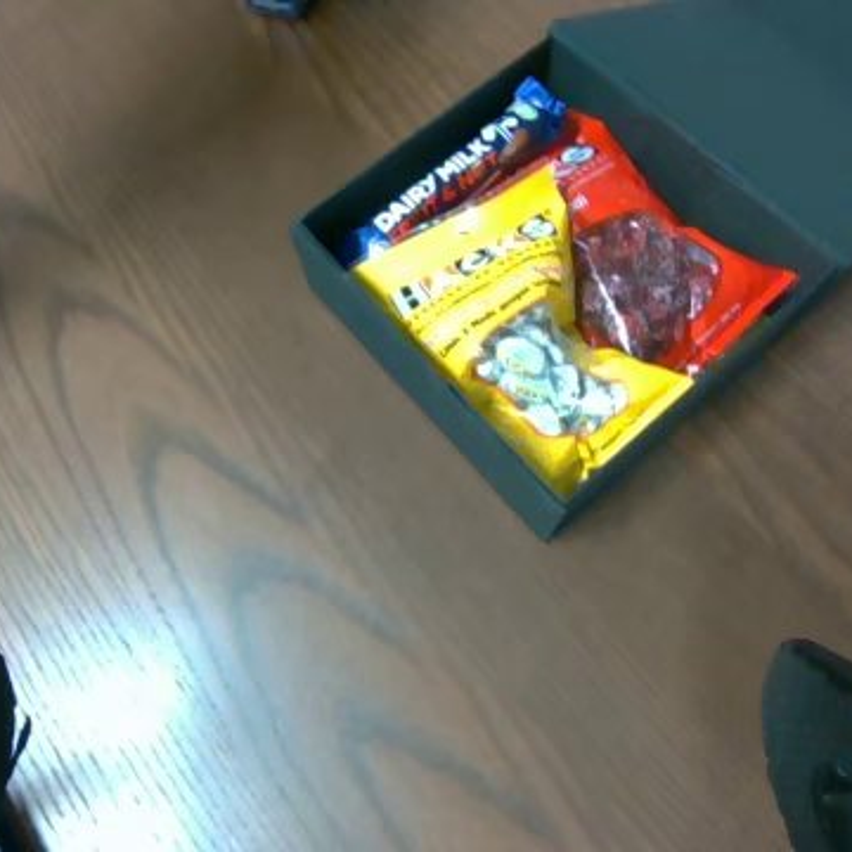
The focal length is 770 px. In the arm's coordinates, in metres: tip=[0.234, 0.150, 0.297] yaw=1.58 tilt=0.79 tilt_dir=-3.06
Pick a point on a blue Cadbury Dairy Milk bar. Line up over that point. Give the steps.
Blue Cadbury Dairy Milk bar: pixel (512, 140)
Where the gripper would land: (427, 711)
Error right in the image ≈ 0.053 m
Error up in the image ≈ 0.285 m
Image right, in the arm's axes = (cos(yaw), sin(yaw)) = (cos(1.58), sin(1.58)) = (-0.009, 1.000)
Image up, in the arm's axes = (-sin(yaw), cos(yaw)) = (-1.000, -0.009)
Move = error right · image right + error up · image up = 0.053 · (-0.009, 1.000) + 0.285 · (-1.000, -0.009) = (-0.285, 0.050) m
New position = tip + move = (0.234, 0.150) + (-0.285, 0.050) = (-0.051, 0.200) m
Distance to move = √((-0.285)² + 0.050²) = 0.289 m
Lined up before moving (within 0.02 m)? 0.289 ≥ 0.02, so no
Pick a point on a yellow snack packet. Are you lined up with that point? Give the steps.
Yellow snack packet: pixel (469, 282)
Where the gripper would land: (427, 711)
Error right in the image ≈ 0.027 m
Error up in the image ≈ 0.197 m
Image right, in the arm's axes = (cos(yaw), sin(yaw)) = (cos(1.58), sin(1.58)) = (-0.009, 1.000)
Image up, in the arm's axes = (-sin(yaw), cos(yaw)) = (-1.000, -0.009)
Move = error right · image right + error up · image up = 0.027 · (-0.009, 1.000) + 0.197 · (-1.000, -0.009) = (-0.197, 0.025) m
New position = tip + move = (0.234, 0.150) + (-0.197, 0.025) = (0.037, 0.175) m
Distance to move = √((-0.197)² + 0.025²) = 0.199 m
Lined up (within 0.02 m)? 0.199 ≥ 0.02, so no
